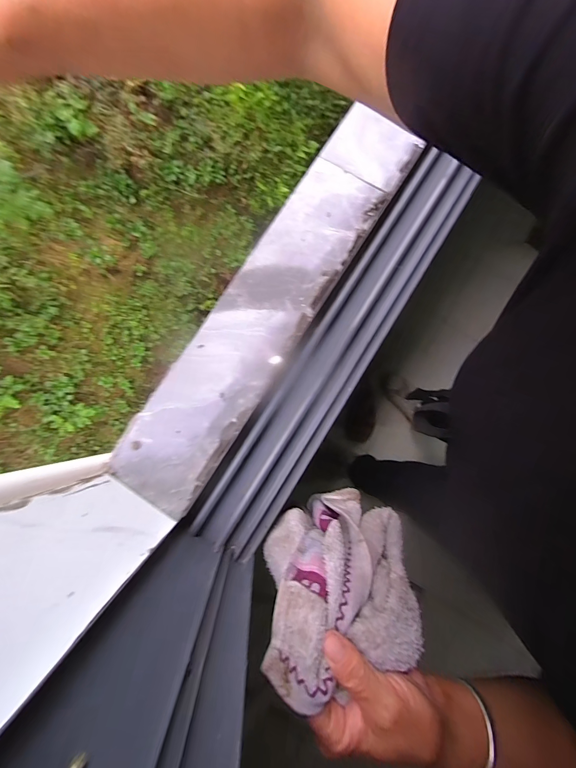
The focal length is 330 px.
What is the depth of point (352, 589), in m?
0.260
